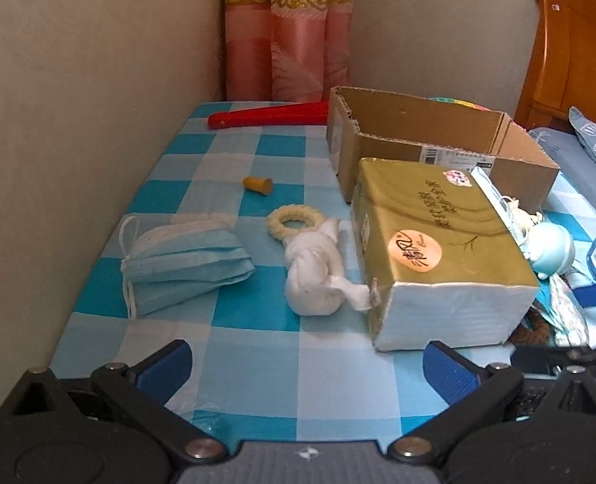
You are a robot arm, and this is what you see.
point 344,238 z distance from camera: 28 centimetres.
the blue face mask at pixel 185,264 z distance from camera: 21 centimetres.
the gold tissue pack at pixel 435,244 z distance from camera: 18 centimetres.
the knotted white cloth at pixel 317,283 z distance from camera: 19 centimetres.
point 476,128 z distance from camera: 38 centimetres.
